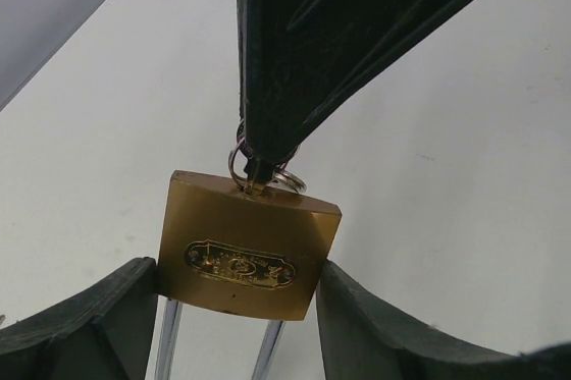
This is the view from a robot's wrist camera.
To drag a selection box from the center of the brass padlock to the center of the steel shackle in top-origin pixel coordinates, would the y displacement be positive or negative?
Answer:
positive
Suppose a radar at the camera lens pinged once. Would the echo off the steel shackle arrive before the echo off the brass padlock?
Answer:
no
